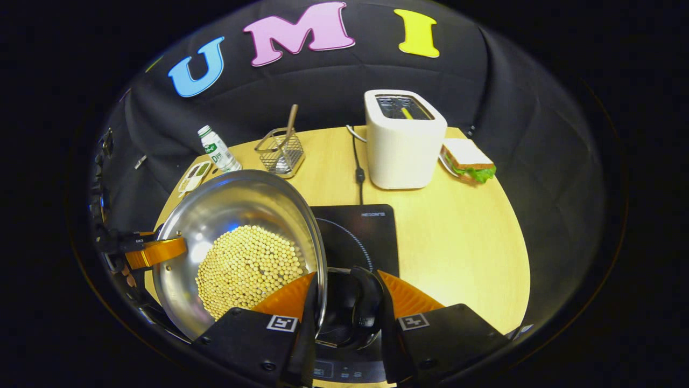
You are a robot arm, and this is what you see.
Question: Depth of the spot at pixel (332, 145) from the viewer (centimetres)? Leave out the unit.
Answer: 48.3

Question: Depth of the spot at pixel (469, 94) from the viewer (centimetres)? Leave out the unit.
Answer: 48.7

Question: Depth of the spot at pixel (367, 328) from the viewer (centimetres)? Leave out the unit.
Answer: 7.5

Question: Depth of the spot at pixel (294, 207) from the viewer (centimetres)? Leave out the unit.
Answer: 15.9

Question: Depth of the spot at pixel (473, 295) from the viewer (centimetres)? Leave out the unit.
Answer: 17.9

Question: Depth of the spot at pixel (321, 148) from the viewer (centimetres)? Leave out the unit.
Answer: 47.8

